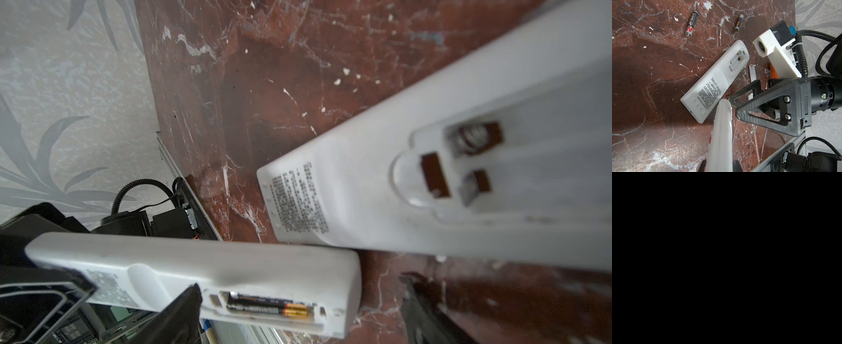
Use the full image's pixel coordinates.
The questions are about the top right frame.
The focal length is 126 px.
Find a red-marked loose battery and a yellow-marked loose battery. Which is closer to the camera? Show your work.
Red-marked loose battery: pixel (692, 24), depth ≈ 19.5 cm
Yellow-marked loose battery: pixel (738, 22), depth ≈ 28.2 cm
Compare the depths: 19.5 < 28.2
Answer: red-marked loose battery
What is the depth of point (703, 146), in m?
0.215
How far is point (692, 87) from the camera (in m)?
0.192
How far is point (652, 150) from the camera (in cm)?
16.0
